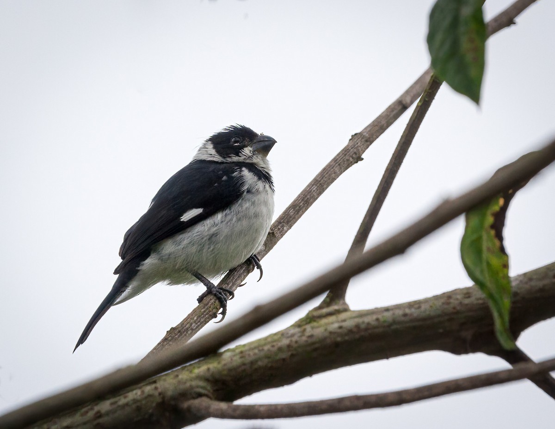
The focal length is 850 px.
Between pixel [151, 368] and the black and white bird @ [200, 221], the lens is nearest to pixel [151, 368].
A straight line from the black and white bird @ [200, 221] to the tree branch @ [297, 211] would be 5.0 cm long.
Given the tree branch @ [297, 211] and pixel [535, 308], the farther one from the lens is the tree branch @ [297, 211].
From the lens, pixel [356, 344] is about 16.3 cm away.
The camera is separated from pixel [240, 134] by 34.1 cm.
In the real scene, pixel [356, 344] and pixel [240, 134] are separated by 19.0 cm, point to point.
